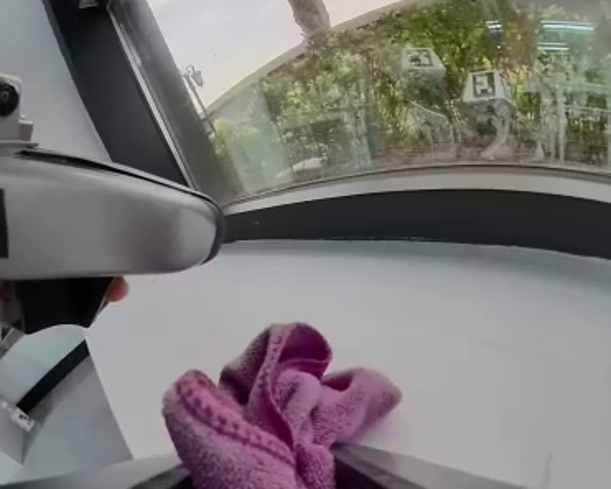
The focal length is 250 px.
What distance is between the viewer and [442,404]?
0.321 ft

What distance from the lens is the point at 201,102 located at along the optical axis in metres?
0.48

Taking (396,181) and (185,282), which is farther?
(185,282)

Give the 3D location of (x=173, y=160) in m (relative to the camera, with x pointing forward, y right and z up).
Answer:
(0.528, -0.286, 0.201)

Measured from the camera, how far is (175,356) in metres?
0.20

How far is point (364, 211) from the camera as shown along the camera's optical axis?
26.7 cm

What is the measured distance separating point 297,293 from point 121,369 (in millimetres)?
209

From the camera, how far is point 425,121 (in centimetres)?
27.8

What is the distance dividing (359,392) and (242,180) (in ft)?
1.59

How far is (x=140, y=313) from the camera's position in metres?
0.31

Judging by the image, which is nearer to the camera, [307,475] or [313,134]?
[307,475]

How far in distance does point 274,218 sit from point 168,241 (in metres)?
0.29

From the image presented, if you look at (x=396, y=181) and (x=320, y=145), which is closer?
(x=396, y=181)

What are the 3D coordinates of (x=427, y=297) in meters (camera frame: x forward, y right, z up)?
(0.172, 0.090, -0.035)

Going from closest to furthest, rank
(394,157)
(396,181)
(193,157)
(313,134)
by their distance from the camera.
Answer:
(396,181)
(394,157)
(313,134)
(193,157)

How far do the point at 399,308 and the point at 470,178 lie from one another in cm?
14.9

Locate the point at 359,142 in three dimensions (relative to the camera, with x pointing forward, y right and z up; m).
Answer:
(0.338, 0.072, 0.138)

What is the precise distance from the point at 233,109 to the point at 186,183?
205mm

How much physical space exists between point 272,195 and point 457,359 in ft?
1.20

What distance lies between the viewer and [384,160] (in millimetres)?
325

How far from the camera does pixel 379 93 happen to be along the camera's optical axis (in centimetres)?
29.5

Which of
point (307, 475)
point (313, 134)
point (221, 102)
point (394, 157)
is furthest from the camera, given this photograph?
point (221, 102)

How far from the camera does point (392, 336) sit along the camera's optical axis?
0.15 meters
